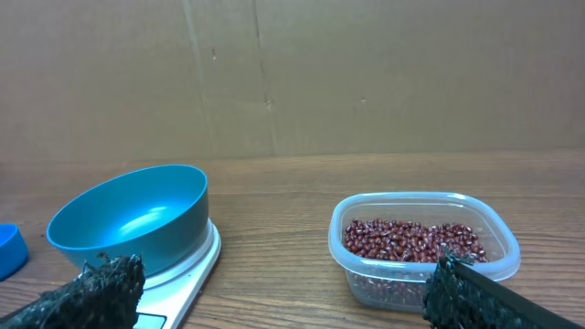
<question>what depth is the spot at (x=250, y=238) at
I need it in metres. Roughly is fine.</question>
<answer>0.41 m</answer>
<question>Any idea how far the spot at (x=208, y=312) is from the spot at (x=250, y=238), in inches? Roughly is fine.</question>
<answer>5 in</answer>
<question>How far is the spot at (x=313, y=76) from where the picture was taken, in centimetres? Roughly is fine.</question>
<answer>58 cm</answer>
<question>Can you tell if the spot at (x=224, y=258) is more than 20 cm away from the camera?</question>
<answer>Yes</answer>
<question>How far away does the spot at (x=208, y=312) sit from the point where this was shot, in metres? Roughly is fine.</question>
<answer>0.31 m</answer>
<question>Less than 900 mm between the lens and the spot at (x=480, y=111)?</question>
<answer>Yes</answer>
